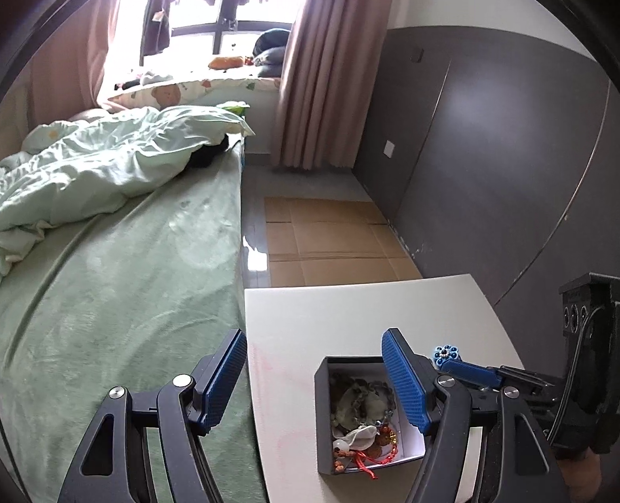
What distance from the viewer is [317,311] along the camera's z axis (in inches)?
12.43

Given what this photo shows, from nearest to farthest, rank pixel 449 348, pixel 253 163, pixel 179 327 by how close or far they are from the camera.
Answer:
pixel 179 327 < pixel 449 348 < pixel 253 163

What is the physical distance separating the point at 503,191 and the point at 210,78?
1.619 metres

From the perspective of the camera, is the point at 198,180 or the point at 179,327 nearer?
the point at 179,327

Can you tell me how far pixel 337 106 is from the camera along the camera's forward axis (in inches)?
53.01

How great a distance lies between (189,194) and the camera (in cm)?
48.1

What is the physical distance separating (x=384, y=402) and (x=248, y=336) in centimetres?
17.3

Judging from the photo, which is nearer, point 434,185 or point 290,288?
point 290,288

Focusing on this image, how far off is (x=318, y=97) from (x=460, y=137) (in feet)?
2.821

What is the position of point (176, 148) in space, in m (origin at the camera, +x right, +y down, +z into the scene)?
(-0.339, -0.269, 0.515)

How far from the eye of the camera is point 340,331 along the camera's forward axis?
29.7 cm

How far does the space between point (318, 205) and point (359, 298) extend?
1.061 metres

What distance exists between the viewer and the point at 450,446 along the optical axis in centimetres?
4.1

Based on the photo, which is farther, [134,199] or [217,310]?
[134,199]

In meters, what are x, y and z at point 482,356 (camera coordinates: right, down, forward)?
(0.271, 0.160, 0.285)

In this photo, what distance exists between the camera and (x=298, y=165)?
155.7 cm

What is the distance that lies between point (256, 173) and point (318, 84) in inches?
27.88

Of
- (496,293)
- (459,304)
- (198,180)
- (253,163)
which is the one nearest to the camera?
(459,304)

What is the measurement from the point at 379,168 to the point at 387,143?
17.3 centimetres

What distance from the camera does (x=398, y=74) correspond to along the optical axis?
3.466ft

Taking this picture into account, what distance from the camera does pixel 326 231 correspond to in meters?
1.180

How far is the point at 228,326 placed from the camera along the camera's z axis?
0.284 metres

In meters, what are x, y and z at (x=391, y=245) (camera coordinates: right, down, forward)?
(0.411, -0.034, 1.183)
